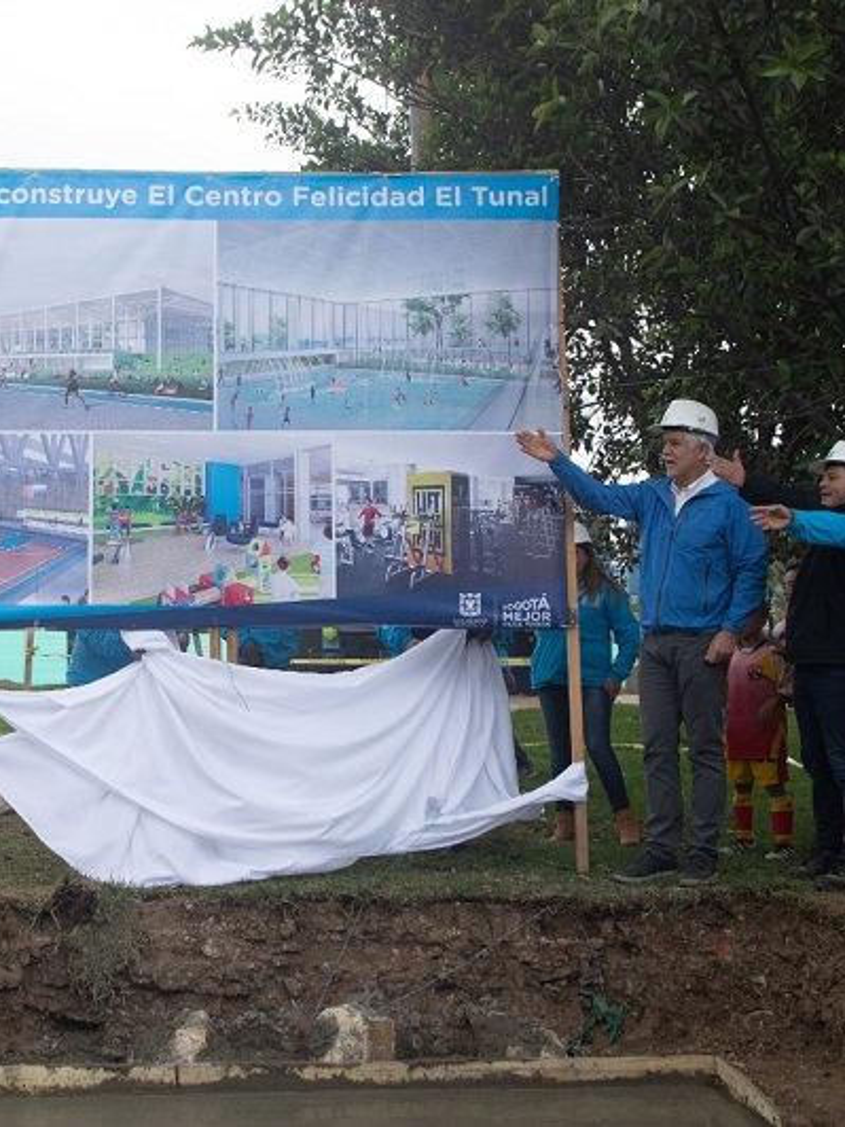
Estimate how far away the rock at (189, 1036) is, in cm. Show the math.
Edges: (208, 1014), (174, 1063)
Actual size ≈ 26.2 cm
Size in the image = √((208 − 174)² + (1063 − 1014)²) = 60 px
Focal length ≈ 1490 px
Depth = focal length × actual size ÷ size in the image = 1490 × 26.2 ÷ 60 = 650.6 cm
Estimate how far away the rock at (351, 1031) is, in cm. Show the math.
Edges: (320, 1033), (395, 1033)
Actual size ≈ 32.9 cm
Size in the image = 395 − 320 = 75 px
Depth = focal length × actual size ÷ size in the image = 1490 × 32.9 ÷ 75 = 653.6 cm
